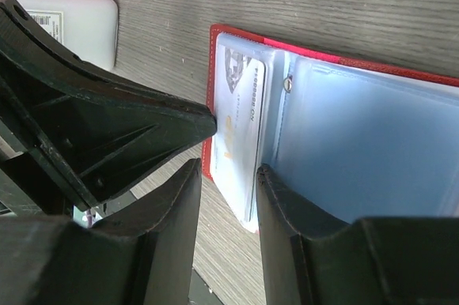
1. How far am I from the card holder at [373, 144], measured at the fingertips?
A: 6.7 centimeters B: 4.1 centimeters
A
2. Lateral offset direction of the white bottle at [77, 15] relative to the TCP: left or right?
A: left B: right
A
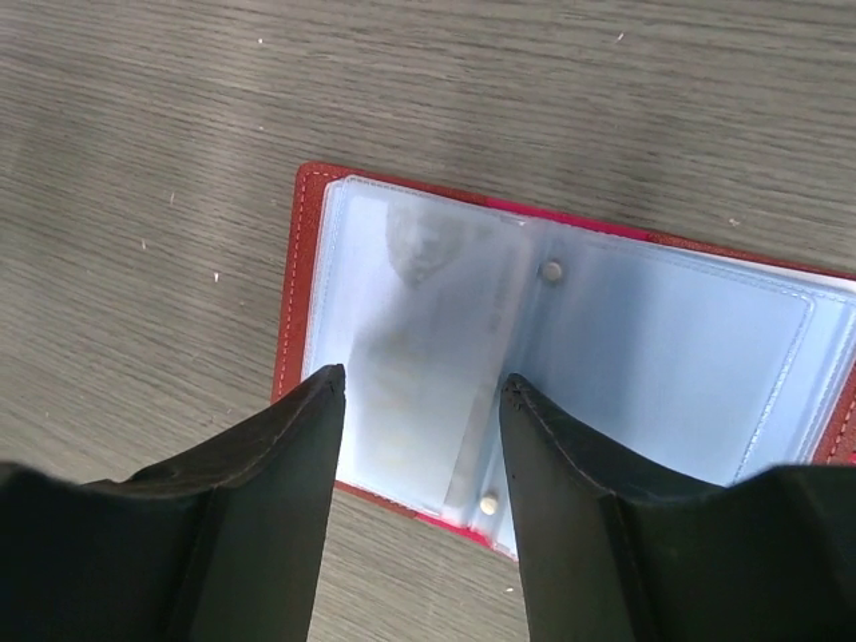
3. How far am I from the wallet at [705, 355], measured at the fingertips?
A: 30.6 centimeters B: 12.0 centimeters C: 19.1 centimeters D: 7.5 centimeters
D
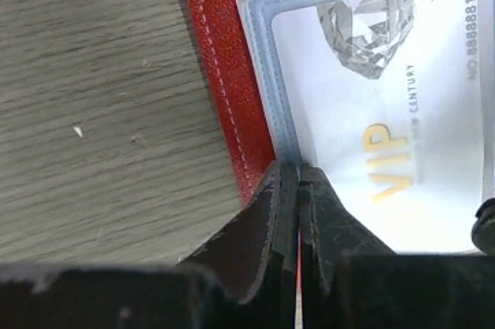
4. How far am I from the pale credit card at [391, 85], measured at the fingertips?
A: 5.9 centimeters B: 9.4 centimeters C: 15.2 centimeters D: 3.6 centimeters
D
